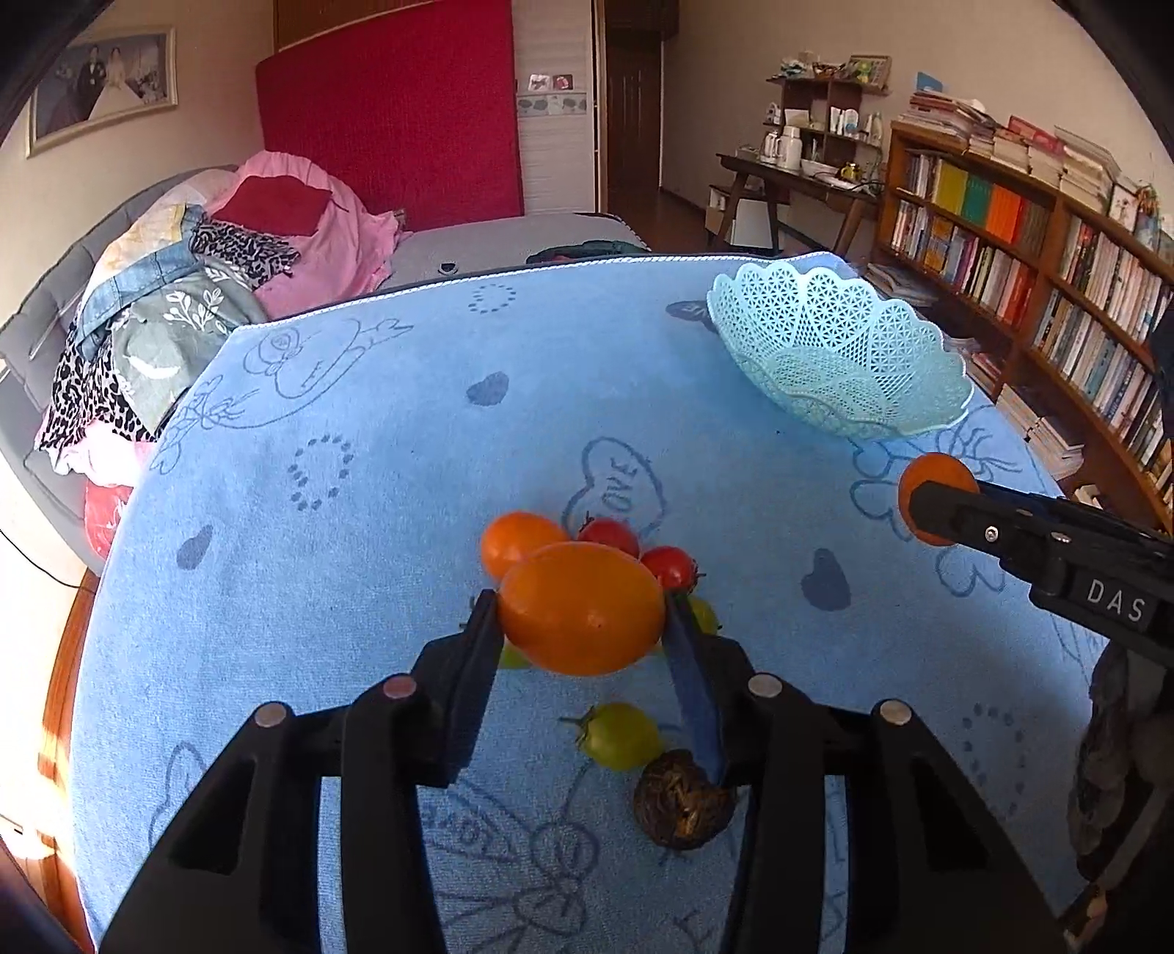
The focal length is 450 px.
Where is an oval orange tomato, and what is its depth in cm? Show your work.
Position in the image: (583, 608)
Edge pixels: (499, 608), (665, 608)
Size in the image = 665 - 499 = 166 px
Physical size ≈ 4.1 cm
Depth = focal length · physical size / size in the image = 450 · 4.1 / 166 = 11.1 cm
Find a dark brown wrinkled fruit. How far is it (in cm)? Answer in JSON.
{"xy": [682, 803], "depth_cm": 12.7}
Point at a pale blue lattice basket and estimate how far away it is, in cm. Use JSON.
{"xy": [836, 352], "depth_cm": 34.5}
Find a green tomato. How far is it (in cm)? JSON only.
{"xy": [620, 734], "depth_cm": 14.9}
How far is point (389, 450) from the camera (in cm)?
27.2
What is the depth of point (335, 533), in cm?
22.9
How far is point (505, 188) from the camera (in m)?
2.483
